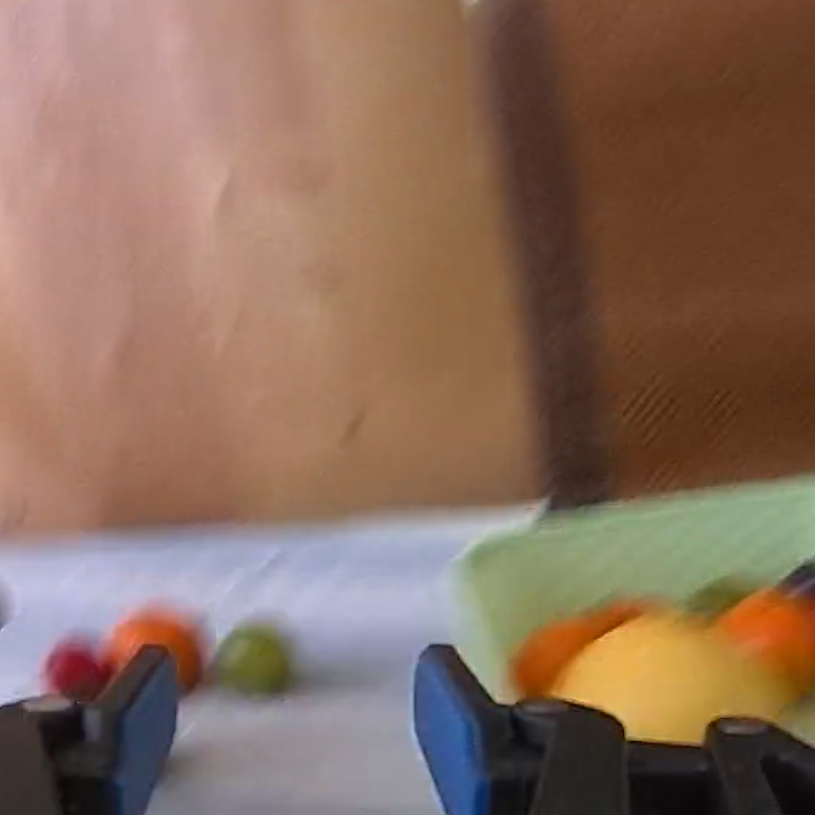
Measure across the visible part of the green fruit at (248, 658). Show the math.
True span ≈ 2.9 cm
Endpoints: (214, 658), (293, 658)
Span in the image = 293 − 214 = 79 px
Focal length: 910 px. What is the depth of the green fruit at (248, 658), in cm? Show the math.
Depth = focal length × true span / span in the image = 910 × 2.9 / 79 = 33.4 cm
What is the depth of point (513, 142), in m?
0.401
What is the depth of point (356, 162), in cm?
44.8
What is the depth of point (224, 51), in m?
0.453
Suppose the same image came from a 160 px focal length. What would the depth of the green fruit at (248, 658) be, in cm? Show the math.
Depth = focal length × true span / span in the image = 160 × 2.9 / 79 = 5.9 cm
